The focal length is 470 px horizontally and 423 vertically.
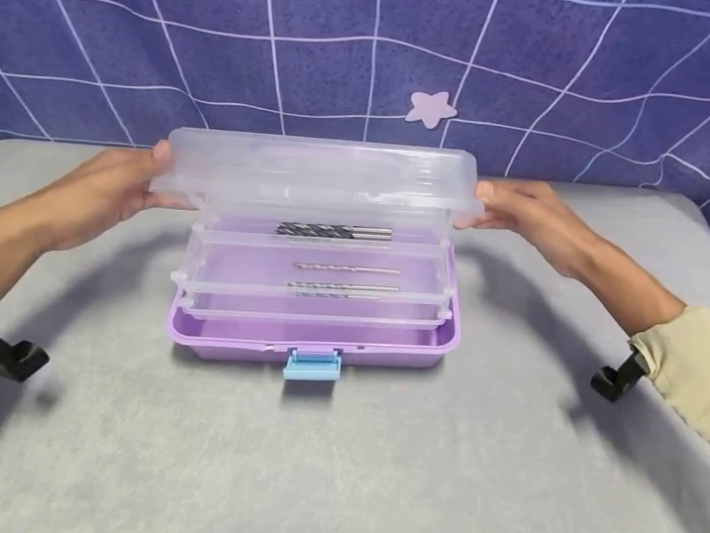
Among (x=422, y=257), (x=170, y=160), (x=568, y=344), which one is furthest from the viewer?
(x=568, y=344)

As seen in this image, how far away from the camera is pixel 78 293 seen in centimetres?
54.2

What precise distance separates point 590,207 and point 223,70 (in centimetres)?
51.4

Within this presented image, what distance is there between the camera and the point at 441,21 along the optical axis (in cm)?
42.7

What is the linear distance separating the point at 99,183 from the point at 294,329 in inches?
8.99

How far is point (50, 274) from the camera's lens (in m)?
0.562

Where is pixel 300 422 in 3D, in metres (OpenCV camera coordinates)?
(-0.049, 0.162, 0.461)

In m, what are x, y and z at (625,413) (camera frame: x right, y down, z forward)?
(0.278, 0.168, 0.466)

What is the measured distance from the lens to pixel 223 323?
50.8cm

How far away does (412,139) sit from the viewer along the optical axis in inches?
24.02

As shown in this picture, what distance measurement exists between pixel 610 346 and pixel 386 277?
0.929ft

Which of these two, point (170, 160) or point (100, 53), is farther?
point (100, 53)

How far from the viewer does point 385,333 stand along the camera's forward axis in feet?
1.616

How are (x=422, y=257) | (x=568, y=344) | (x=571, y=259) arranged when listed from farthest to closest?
(x=568, y=344), (x=422, y=257), (x=571, y=259)

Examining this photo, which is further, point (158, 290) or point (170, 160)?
point (158, 290)

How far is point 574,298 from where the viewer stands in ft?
1.792

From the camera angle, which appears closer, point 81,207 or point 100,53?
point 81,207

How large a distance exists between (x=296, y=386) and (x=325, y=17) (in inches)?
15.84

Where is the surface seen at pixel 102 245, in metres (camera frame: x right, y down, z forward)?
(-0.287, -0.028, 0.577)

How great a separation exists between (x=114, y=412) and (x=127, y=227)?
0.790 ft

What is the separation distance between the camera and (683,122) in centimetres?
51.2

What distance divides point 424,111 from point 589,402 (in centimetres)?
41.3

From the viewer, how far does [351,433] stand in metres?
0.457
